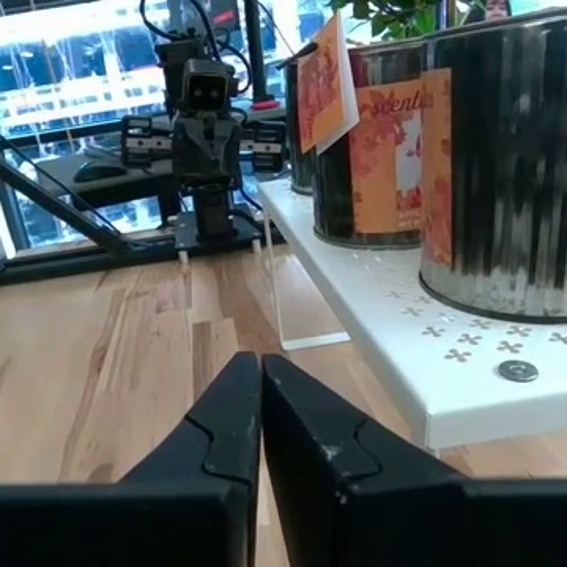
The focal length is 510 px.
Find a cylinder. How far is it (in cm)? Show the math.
Location: (367, 194)
Endpoints: (367, 246), (369, 46)
Size in pixels = √((369 - 367)² + (246 - 46)²) = 200 px
Physical size ≈ 8.9 cm
Depth = focal length × physical size / size in pixels = 510 × 8.9 / 200 = 22.7 cm
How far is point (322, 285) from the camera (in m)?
0.236
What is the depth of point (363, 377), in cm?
42.2
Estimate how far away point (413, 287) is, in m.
0.205
